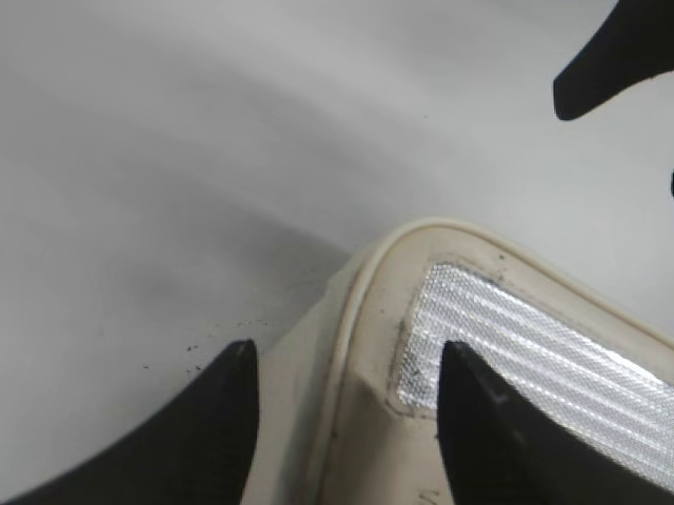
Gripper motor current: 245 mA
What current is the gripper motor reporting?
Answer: The gripper motor current reads 245 mA.
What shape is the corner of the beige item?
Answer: Its corner is smoothly rounded.
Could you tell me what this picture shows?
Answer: A beige item with raised edging and a ribbed, whitish panel sits on a plain grey surface, with dark gripper fingers reaching in from the bottom edge.
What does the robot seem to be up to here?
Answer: Probably reaching for or gripping the beige item.
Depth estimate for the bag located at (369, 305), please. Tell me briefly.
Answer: Somewhere near 0.146 m.
